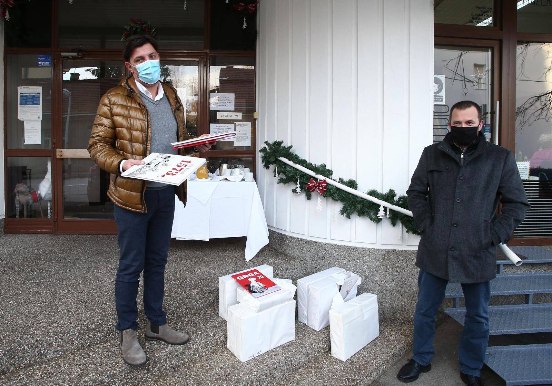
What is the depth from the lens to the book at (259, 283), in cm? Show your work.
Opposite edges: (231, 276), (280, 288)
Actual span across the line of sight ≈ 33.5 cm
Apparent span = sqrt((280 - 231)^2 + (288 - 276)^2) = 50 px
Focal length ≈ 360 px
Depth = focal length * actual span / apparent span = 360 * 33.5 / 50 = 241.2 cm
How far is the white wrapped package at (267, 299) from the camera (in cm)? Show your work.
Opposite edges: (237, 301), (296, 287)
Actual span across the line of sight ≈ 38.7 cm
Apparent span = sqrt((296 - 237)^2 + (301 - 287)^2) = 61 px
Depth = focal length * actual span / apparent span = 360 * 38.7 / 61 = 228.4 cm
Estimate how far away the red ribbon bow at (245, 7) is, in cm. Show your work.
Opposite edges: (232, 6), (258, 2)
Actual span across the line of sight ≈ 30.3 cm
Apparent span = sqrt((258 - 232)^2 + (6 - 2)^2) = 26 px
Depth = focal length * actual span / apparent span = 360 * 30.3 / 26 = 419.5 cm
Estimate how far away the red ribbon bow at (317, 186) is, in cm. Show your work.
Opposite edges: (304, 186), (326, 186)
Actual span across the line of sight ≈ 19.9 cm
Apparent span = 326 - 304 = 22 px
Depth = focal length * actual span / apparent span = 360 * 19.9 / 22 = 325.6 cm
